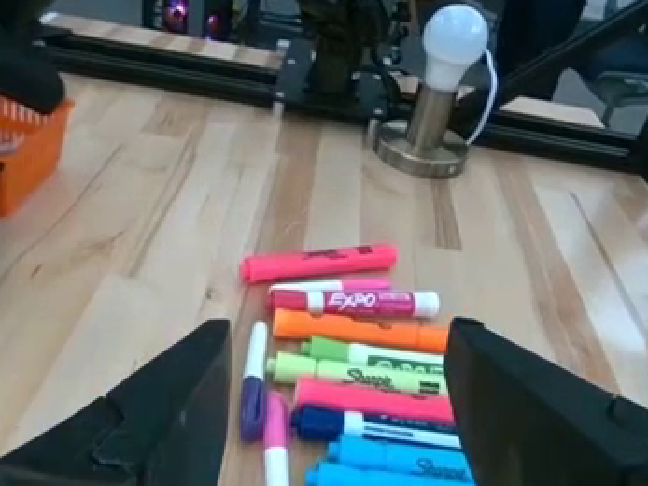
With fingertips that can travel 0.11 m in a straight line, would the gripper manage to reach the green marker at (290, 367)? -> No.
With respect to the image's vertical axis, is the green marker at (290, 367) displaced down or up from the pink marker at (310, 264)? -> Down.
